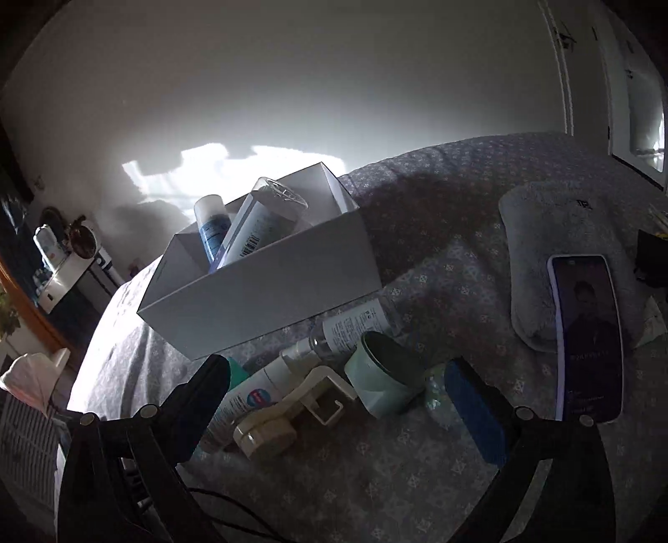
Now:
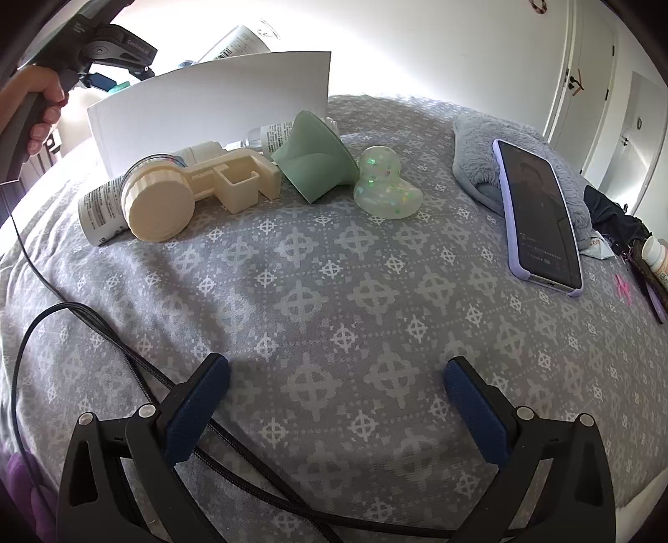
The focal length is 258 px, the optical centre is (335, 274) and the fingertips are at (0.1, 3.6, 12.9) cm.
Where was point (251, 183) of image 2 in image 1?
[338, 415]
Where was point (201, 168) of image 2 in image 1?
[292, 404]
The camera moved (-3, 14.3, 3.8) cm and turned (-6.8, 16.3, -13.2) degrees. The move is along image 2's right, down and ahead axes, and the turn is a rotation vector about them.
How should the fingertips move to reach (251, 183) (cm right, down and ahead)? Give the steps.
Same point in image 1: (338, 415)
Lens distortion: too large to triangulate
Depth ≈ 15.4 cm
Right of the camera ≈ -5.5 cm
Down from the camera ≈ -5.9 cm
Offset = (right, down, depth) - fingertips = (-5.5, -5.9, 15.4) - (0.1, 3.6, 12.9) = (-5.6, -9.5, 2.5) cm
Is that point where the fingertips would close? no
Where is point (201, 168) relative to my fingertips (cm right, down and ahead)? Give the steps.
Same point in image 1: (292, 404)
Lens distortion: too large to triangulate
Depth ≈ 14.6 cm
Right of the camera ≈ -9.1 cm
Down from the camera ≈ -7.1 cm
Offset = (right, down, depth) - fingertips = (-9.1, -7.1, 14.6) - (0.1, 3.6, 12.9) = (-9.2, -10.7, 1.7) cm
Is that point where the fingertips would close? no
